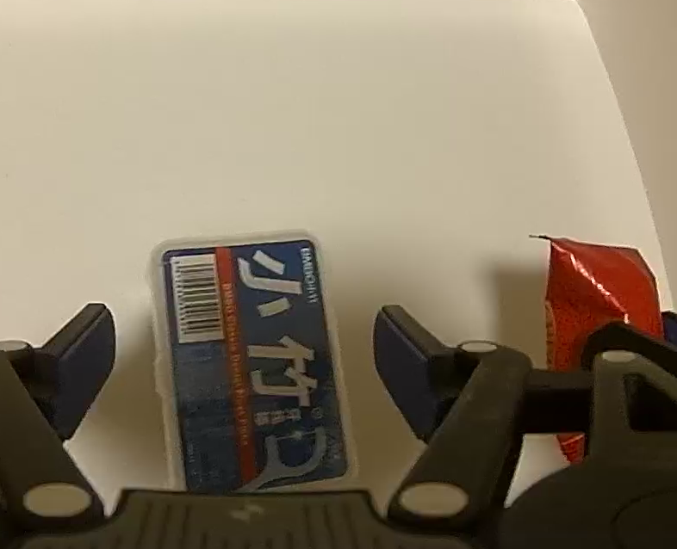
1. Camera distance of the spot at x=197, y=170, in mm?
230 millimeters from the camera.
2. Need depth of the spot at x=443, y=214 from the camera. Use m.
Roughly 0.253 meters.
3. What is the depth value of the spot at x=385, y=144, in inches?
About 10.0 inches.
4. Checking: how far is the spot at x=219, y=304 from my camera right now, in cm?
The depth is 18.9 centimeters.
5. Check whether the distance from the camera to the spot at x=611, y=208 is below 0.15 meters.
Nope
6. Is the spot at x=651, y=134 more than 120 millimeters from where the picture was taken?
Yep
